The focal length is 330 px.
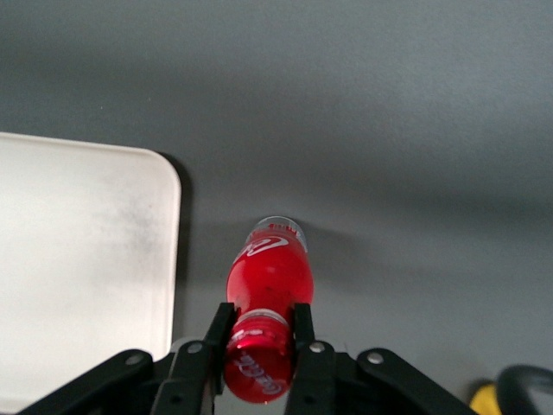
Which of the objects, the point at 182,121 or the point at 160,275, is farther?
the point at 160,275

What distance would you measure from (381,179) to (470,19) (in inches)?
5.95

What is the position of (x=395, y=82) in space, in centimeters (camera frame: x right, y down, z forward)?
(9.8, -10.8, 28.4)

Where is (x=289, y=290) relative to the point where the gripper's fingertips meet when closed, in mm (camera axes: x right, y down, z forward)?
(14, -13, 5)

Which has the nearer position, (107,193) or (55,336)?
(107,193)

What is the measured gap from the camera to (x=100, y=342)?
319mm

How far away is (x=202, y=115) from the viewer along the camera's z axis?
0.29 meters

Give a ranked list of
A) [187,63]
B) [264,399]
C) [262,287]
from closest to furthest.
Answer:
1. [264,399]
2. [262,287]
3. [187,63]

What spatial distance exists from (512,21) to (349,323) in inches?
11.83

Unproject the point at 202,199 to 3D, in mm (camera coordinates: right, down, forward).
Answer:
(-70, -8, 299)

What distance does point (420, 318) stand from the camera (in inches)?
12.56

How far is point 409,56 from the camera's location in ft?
0.92

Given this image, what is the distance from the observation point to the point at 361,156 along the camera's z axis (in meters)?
0.29

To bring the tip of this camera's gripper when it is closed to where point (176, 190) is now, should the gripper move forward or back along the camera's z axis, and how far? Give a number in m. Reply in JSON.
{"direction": "forward", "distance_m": 0.136}

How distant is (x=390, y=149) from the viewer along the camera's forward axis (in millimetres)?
293

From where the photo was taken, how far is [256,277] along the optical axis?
0.16m

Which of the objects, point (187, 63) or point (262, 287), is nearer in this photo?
point (262, 287)

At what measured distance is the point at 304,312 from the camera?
0.14 metres

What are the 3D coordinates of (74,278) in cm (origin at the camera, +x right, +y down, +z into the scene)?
(-19.3, 6.6, 30.9)

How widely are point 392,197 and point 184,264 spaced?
20.0 centimetres

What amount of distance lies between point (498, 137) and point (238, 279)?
26.6 cm

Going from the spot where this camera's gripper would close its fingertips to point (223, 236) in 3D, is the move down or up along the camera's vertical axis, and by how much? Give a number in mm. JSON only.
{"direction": "up", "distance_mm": 27}

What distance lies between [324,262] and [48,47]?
11.88 inches

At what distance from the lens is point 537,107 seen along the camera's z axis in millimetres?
288

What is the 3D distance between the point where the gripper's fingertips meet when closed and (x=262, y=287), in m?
0.02

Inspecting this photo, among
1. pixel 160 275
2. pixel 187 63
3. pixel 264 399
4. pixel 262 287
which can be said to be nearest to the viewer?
pixel 264 399

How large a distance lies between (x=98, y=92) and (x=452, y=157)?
314mm
